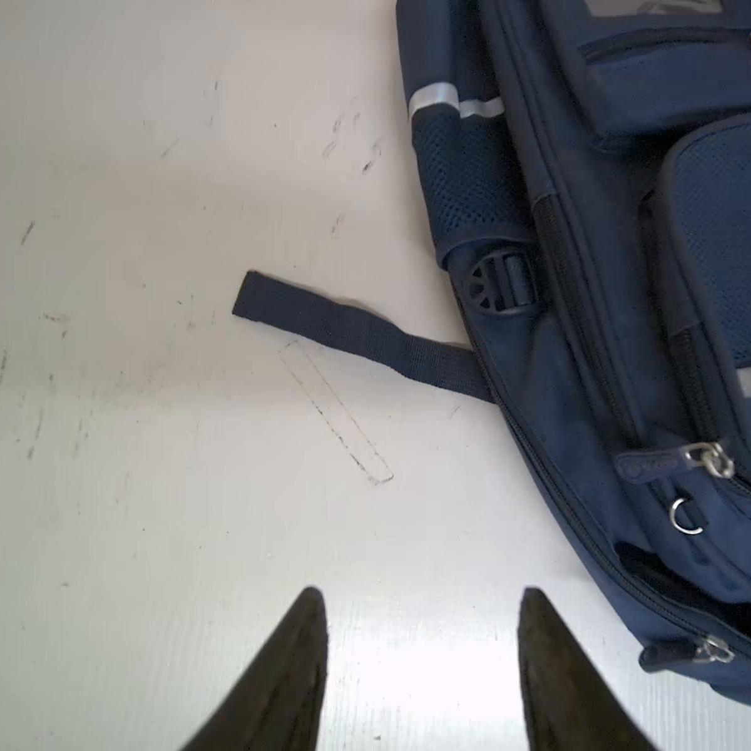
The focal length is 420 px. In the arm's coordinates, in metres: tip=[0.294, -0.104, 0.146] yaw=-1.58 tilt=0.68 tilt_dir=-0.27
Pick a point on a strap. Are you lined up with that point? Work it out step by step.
Strap: pixel (273, 303)
Where the gripper would land if it went straight down: (374, 520)
Offset right in the picture ≈ -0.057 m
Offset up in the picture ≈ 0.109 m
Picture right, in the arm's axes = (cos(yaw), sin(yaw)) = (cos(-1.58), sin(-1.58)) = (-0.009, -1.000)
Picture up, in the arm's axes = (-sin(yaw), cos(yaw)) = (1.000, -0.009)
Move = offset right * picture right + offset up * picture up = -0.057 * (-0.009, -1.000) + 0.109 * (1.000, -0.009) = (0.110, 0.056) m
Target = tip + move = (0.294, -0.104) + (0.110, 0.056) = (0.404, -0.048) m
Length of the move = sqrt(0.110^2 + 0.056^2) = 0.123 m
Lined up (within 0.02 m)? 0.123 >= 0.02, so no
